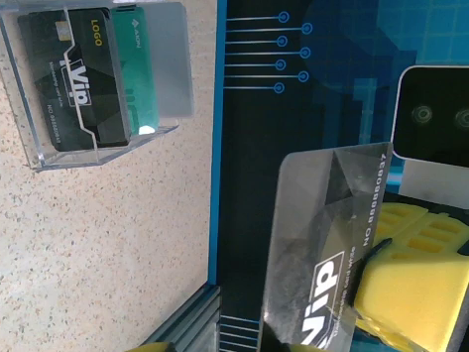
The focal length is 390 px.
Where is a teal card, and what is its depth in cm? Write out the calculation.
Location: (136, 67)
Opposite edges: (127, 6), (146, 132)
Size in pixels = √((146 - 127)² + (132 - 6)²) = 127 px
Physical size ≈ 8.9 cm
Distance = focal length · physical size / size in pixels = 390 · 8.9 / 127 = 27.3 cm
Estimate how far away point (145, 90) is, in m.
0.293
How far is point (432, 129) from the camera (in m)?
0.173
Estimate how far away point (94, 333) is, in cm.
36.8
